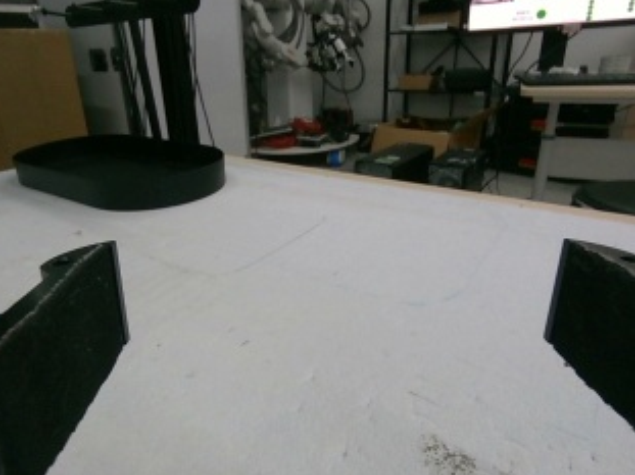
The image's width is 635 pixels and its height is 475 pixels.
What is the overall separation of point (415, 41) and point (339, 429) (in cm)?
333.0

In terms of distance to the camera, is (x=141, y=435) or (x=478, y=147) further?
(x=478, y=147)

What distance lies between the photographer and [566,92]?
1213 mm

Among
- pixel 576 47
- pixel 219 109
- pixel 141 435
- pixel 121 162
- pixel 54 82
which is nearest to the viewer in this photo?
pixel 141 435

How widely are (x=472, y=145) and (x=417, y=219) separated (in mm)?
2494

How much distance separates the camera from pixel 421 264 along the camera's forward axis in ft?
0.981

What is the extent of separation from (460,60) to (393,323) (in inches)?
123.76

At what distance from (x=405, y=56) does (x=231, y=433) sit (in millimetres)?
3351

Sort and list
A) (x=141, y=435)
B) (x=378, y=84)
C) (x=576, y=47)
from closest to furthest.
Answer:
(x=141, y=435)
(x=576, y=47)
(x=378, y=84)

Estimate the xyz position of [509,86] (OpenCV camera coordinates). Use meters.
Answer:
(1.114, -0.883, 2.666)

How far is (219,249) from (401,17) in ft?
10.397

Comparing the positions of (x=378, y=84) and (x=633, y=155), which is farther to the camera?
(x=378, y=84)

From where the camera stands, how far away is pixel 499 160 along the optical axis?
2.686 meters

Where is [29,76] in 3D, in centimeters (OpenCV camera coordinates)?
(-104.5, -58.6, 153.5)

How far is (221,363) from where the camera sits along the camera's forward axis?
20.8cm

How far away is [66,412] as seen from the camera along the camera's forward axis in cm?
6.1

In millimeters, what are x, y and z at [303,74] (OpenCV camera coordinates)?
(-103, -1115, 3032)

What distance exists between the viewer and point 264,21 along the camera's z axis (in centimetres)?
262.3

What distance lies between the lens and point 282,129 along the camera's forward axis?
121.98 inches

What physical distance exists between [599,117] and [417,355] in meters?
2.521

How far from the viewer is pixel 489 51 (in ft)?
9.436

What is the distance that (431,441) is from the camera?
6.61 inches

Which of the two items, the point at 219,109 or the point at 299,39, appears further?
the point at 299,39
